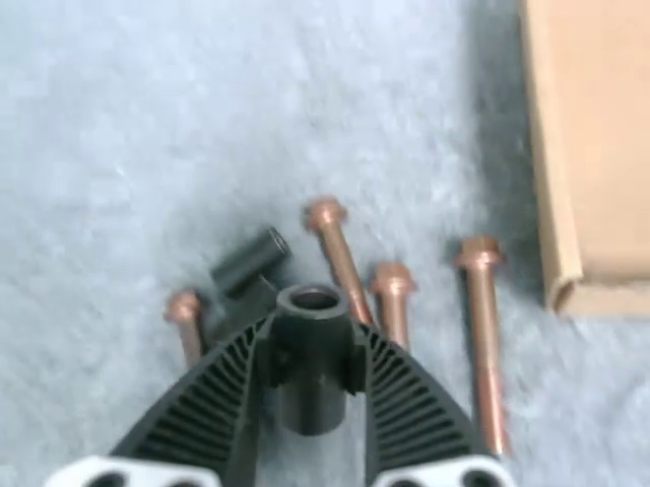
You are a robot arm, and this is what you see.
Q1. Along the viewing direction, how far away is the point at x=608, y=122?
a) 383mm
b) 186mm
A1. b) 186mm

Q2. distance camera the black sleeve near x=310, y=355
a) 70mm
b) 117mm
A2. b) 117mm

Q3. How much more distant from the viewpoint is the point at x=609, y=405 than the point at x=186, y=448?
a) 33mm
b) 156mm
c) 71mm
d) 15mm
A3. c) 71mm

